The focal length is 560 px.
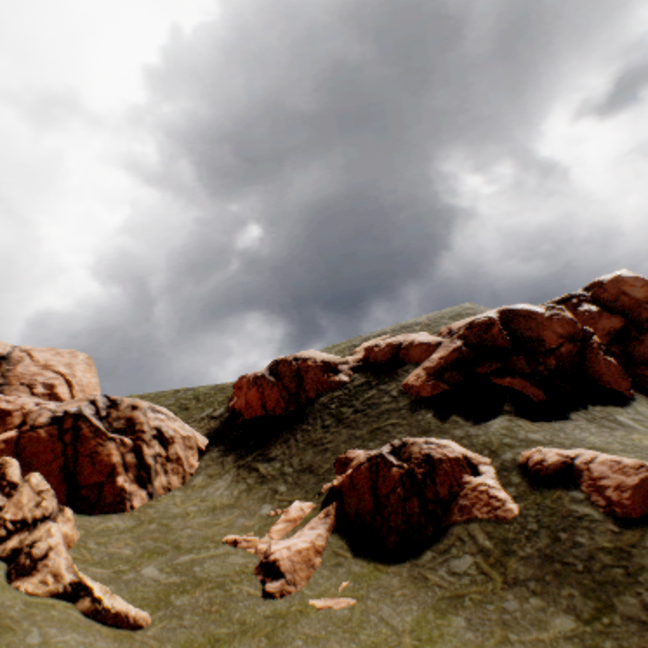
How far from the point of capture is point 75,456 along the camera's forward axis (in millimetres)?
26289

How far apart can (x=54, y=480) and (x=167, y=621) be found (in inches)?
467

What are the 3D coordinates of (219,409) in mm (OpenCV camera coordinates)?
(-7521, 6228, 39021)

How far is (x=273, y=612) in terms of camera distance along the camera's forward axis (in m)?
17.3

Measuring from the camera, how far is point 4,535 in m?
18.8

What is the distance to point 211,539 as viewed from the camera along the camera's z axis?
890 inches

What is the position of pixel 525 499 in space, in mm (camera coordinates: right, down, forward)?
(7276, 6485, 20475)

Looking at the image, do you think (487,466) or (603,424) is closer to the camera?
(487,466)

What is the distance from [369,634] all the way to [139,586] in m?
8.22

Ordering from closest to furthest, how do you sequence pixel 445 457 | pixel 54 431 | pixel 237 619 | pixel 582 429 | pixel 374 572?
1. pixel 237 619
2. pixel 374 572
3. pixel 445 457
4. pixel 582 429
5. pixel 54 431

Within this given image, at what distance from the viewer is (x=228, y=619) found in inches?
668

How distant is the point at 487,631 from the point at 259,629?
21.8 feet

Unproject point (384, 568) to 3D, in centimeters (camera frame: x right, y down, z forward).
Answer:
(207, 862, 1922)

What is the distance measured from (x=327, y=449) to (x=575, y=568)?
13508 millimetres

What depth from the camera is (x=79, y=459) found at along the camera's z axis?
26.2 m

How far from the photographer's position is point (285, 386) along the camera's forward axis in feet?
112

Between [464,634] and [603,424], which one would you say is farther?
[603,424]

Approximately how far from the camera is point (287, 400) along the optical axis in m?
33.8

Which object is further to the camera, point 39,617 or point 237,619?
point 237,619

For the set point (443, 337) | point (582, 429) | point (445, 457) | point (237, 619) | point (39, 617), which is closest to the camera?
point (39, 617)

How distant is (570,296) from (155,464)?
29300 mm

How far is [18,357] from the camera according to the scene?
5954 centimetres

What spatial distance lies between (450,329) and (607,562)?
55.1 ft
